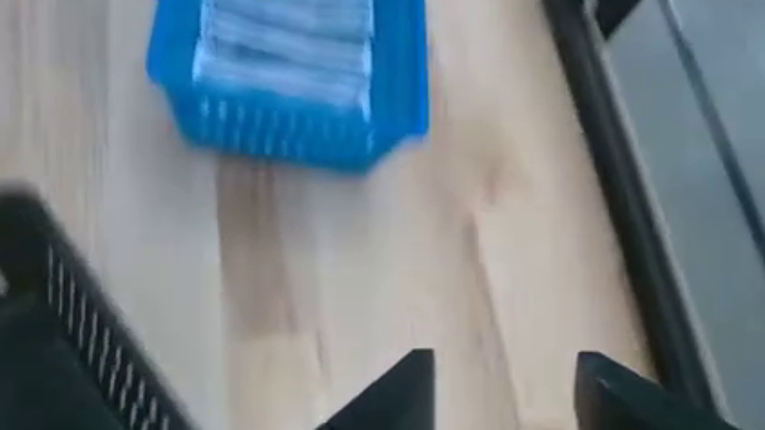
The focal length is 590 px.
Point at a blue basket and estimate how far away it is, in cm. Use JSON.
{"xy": [245, 122], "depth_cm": 25.3}
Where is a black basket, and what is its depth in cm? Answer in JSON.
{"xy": [24, 407], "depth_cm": 20.9}
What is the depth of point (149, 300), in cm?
24.0
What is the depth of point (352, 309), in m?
0.274
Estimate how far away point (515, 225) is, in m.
0.331
